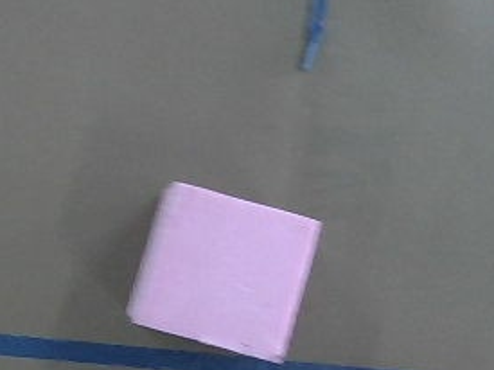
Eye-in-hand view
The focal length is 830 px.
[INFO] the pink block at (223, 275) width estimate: 6.5 centimeters
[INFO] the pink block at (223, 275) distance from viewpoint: 33.4 centimeters
